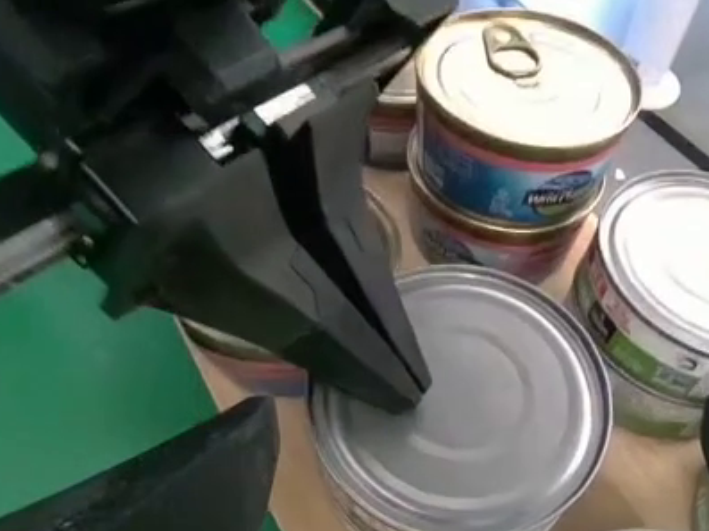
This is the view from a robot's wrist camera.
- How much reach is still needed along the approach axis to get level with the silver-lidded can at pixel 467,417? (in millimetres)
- around 44 mm
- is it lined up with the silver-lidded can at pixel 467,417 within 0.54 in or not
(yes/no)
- no
